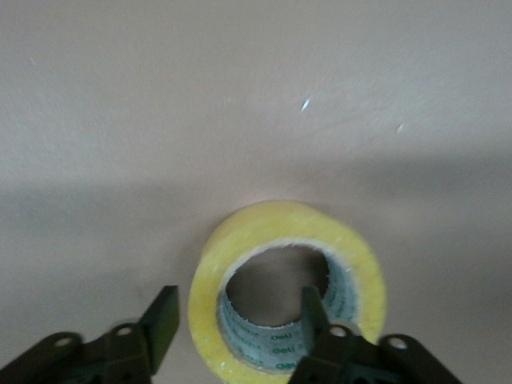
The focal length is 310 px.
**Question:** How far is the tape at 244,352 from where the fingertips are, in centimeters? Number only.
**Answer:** 3.2

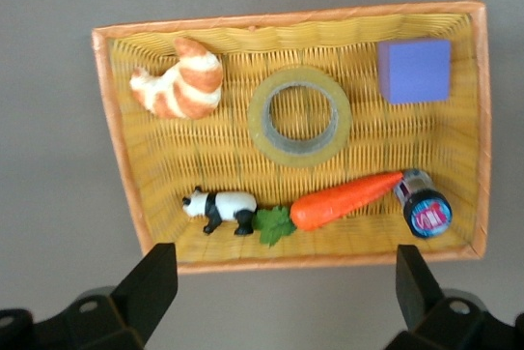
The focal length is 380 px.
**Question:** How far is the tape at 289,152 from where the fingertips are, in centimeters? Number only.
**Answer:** 25.5

